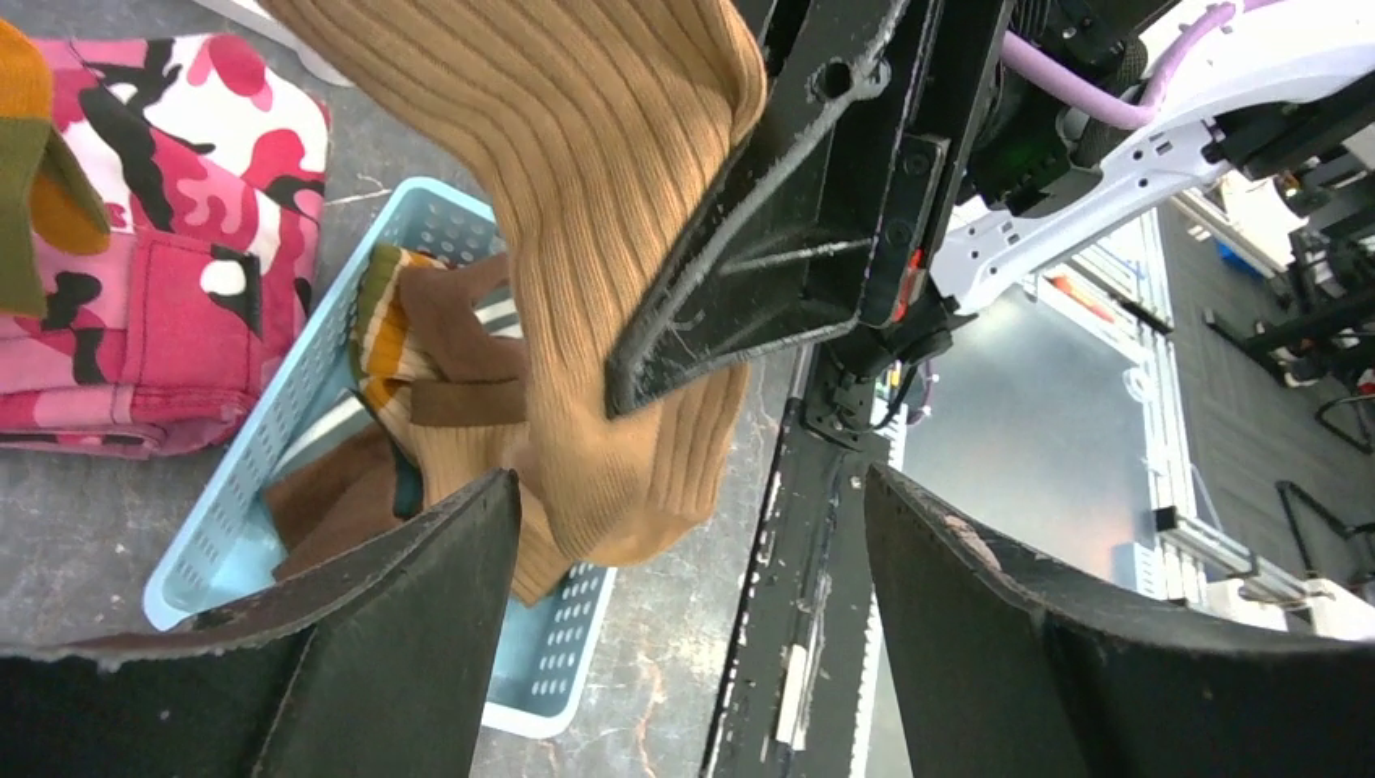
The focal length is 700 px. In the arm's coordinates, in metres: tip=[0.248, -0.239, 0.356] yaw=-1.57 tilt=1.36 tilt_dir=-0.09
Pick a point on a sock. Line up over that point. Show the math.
Sock: at (569, 243)
Going straight down, the gripper lands at: (461, 649)
Gap right in the picture ≈ -0.032 m, ignoring height (the point only appears right of the landing spot because of the viewpoint)
Gap up in the picture ≈ 0.044 m
Picture right, in the arm's axes = (cos(yaw), sin(yaw)) = (cos(-1.57), sin(-1.57)) = (0.001, -1.000)
Picture up, in the arm's axes = (-sin(yaw), cos(yaw)) = (1.000, 0.001)
Move = gap right * picture right + gap up * picture up = -0.032 * (0.001, -1.000) + 0.044 * (1.000, 0.001) = (0.044, 0.032) m
Goal = tip + move = (0.248, -0.239) + (0.044, 0.032) = (0.292, -0.207) m
Distance to move = sqrt(0.044^2 + 0.032^2) = 0.054 m
Lined up before moving (within 0.02 m)? 0.054 >= 0.02, so no
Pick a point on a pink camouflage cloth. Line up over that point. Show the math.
Pink camouflage cloth: at (148, 276)
Going straight down, the gripper lands at: (461, 649)
Gap right in the picture ≈ -0.206 m
Gap up in the picture ≈ 0.184 m
Picture right, in the arm's axes = (cos(yaw), sin(yaw)) = (cos(-1.57), sin(-1.57)) = (0.001, -1.000)
Picture up, in the arm's axes = (-sin(yaw), cos(yaw)) = (1.000, 0.001)
Move = gap right * picture right + gap up * picture up = -0.206 * (0.001, -1.000) + 0.184 * (1.000, 0.001) = (0.184, 0.206) m
Goal = tip + move = (0.248, -0.239) + (0.184, 0.206) = (0.432, -0.033) m
Distance to move = sqrt(0.184^2 + 0.206^2) = 0.276 m
Lined up before moving (within 0.02 m)? 0.276 >= 0.02, so no
